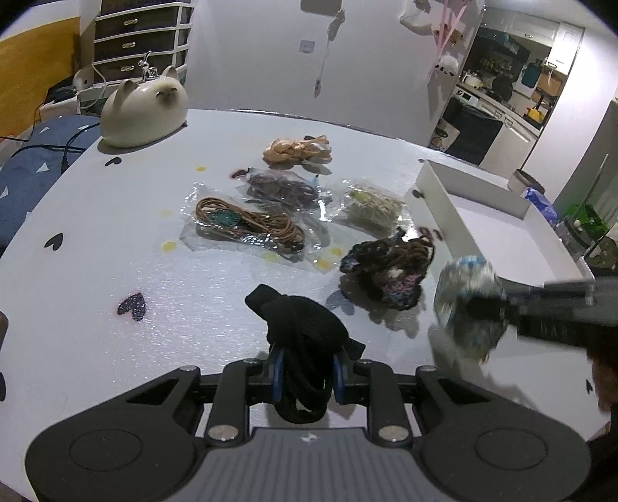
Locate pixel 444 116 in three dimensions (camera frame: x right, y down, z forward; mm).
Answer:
(682, -817, 1155)

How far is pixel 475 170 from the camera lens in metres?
0.632

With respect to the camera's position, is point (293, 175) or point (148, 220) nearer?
point (148, 220)

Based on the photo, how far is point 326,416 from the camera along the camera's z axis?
0.671ft

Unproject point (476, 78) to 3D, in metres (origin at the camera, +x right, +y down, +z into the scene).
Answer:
(1.713, -2.058, 2.016)

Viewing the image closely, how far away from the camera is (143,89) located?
333 millimetres

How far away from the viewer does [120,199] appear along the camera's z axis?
303 millimetres

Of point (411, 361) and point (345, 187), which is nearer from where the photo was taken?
point (411, 361)

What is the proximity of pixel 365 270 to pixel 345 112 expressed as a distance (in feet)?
3.579

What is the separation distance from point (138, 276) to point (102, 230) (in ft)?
0.309

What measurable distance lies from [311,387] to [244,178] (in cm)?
32.4

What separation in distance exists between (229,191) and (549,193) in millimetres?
2071

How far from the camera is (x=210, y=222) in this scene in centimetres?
28.6

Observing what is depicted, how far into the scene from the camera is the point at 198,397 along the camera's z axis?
0.276 feet

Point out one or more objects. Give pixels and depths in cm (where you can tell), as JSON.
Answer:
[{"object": "white table", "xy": [115, 270], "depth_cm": 24.1}, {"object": "bagged pale cord", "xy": [372, 204]}, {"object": "bagged brown cord", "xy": [247, 224]}, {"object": "cream cat-shaped ceramic", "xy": [144, 108], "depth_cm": 34.5}, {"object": "bagged dark cord", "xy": [281, 187]}]

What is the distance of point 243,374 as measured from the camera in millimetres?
90

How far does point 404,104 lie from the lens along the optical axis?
1.048m

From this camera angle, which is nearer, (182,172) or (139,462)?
(139,462)
